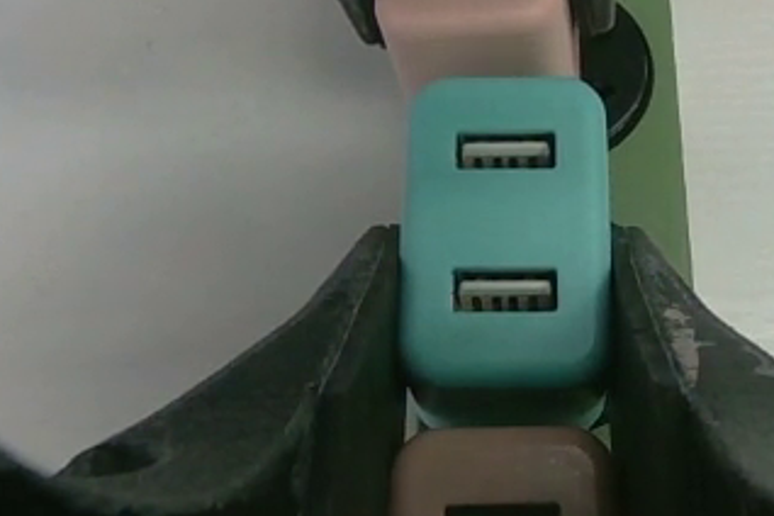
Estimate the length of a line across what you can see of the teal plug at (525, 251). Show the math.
Actual size ≈ 2.5 cm
Endpoints: (400, 251), (609, 251)
Apparent size = 609 - 400 = 209 px
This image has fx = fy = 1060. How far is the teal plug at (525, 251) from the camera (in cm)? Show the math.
Distance = focal length × actual size / apparent size = 1060 × 2.5 / 209 = 12.7 cm
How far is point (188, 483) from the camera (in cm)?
6.6
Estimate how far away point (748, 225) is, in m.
0.209
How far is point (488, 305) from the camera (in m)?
0.124
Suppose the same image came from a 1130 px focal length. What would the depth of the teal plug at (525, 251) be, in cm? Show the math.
Distance = focal length × actual size / apparent size = 1130 × 2.5 / 209 = 13.5 cm
